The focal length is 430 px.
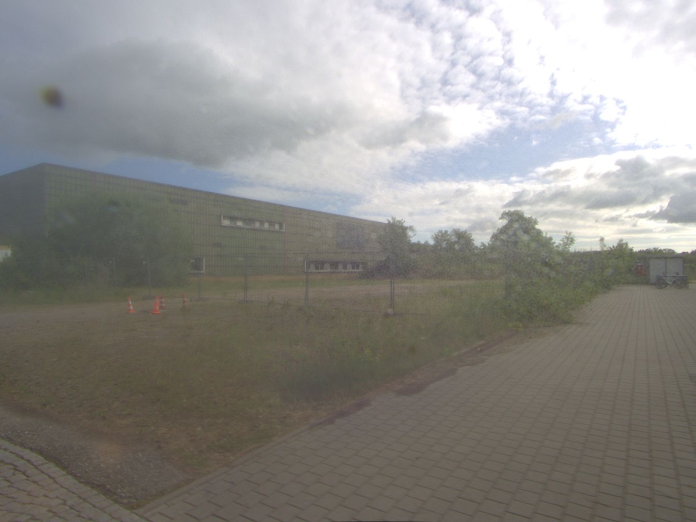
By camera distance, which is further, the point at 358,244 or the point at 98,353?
the point at 358,244

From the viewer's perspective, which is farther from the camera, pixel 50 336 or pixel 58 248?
pixel 58 248

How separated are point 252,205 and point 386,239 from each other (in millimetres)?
18373

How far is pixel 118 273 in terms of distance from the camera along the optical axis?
28506 mm

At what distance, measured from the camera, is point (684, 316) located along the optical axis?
11.8 m

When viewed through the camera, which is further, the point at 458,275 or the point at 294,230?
the point at 294,230

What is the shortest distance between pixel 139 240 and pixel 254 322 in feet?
69.7

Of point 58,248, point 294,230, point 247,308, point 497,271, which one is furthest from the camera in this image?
point 294,230

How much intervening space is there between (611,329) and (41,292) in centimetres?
2587

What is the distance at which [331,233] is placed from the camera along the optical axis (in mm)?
71486

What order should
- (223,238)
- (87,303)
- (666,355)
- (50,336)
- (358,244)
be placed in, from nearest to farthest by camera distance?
(666,355)
(50,336)
(87,303)
(223,238)
(358,244)

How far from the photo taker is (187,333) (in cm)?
991

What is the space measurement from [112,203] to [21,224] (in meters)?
19.3

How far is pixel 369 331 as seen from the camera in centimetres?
891

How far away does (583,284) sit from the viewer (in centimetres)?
2365

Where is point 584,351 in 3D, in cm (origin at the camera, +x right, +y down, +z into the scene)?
(418, 153, 726)

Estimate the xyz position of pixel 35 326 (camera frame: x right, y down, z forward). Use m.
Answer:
(-8.14, 1.66, 11.72)

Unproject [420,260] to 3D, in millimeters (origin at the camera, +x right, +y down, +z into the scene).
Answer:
(10128, -48, 58366)

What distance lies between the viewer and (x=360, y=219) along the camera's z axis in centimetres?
7842

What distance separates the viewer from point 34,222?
4066cm

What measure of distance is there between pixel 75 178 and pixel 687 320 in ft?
151

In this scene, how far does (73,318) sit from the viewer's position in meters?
13.4

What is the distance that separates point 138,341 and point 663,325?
40.2ft
